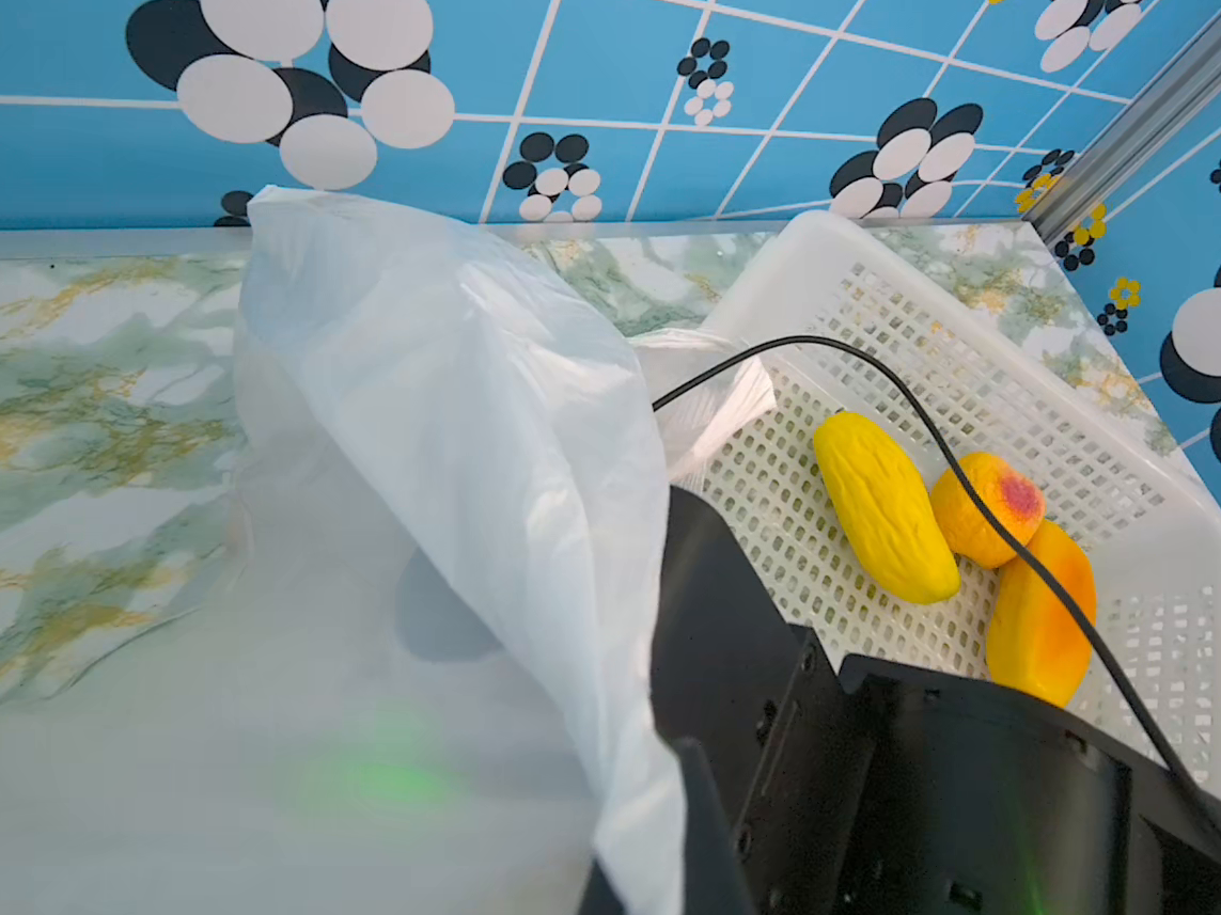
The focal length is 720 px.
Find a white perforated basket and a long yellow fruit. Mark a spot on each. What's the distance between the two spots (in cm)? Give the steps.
White perforated basket: at (825, 282), depth ≈ 48.5 cm
Long yellow fruit: at (867, 469), depth ≈ 44.9 cm
Difference across the image ≈ 11.5 cm
Depth difference = 48.5 − 44.9 = 3.6 cm
Distance = √(difference across the image² + depth difference²) = √(11.5² + 3.6²) = 12.1 cm
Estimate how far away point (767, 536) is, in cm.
45.7
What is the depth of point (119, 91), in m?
0.375
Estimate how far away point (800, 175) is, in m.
0.622
